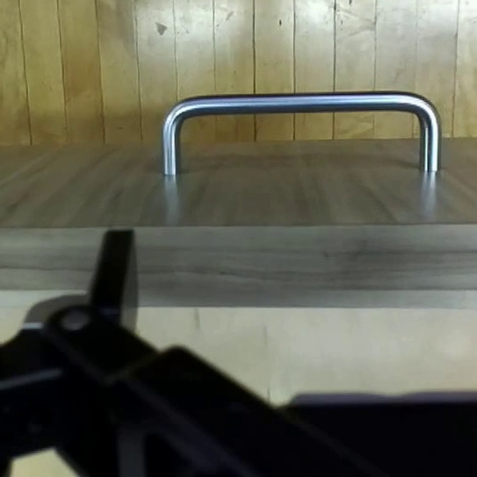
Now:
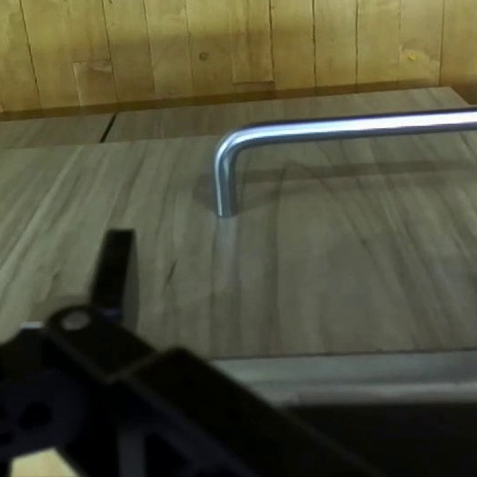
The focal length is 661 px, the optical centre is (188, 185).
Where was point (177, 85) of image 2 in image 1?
hidden
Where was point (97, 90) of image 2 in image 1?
hidden
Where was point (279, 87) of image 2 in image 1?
hidden
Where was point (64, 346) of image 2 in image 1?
on the gripper
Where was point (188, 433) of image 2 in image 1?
on the gripper
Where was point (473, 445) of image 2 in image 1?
on the gripper
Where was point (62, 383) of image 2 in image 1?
on the gripper
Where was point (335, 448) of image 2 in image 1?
on the gripper
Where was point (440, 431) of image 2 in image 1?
on the gripper
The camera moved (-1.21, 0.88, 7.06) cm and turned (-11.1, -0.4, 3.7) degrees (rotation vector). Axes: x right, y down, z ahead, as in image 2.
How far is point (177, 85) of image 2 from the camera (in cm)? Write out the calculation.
Match in image 1: hidden, so can't triangulate
Depth ≈ 95.6 cm
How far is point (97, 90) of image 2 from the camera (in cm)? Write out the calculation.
Match in image 1: hidden, so can't triangulate
Depth ≈ 96.2 cm
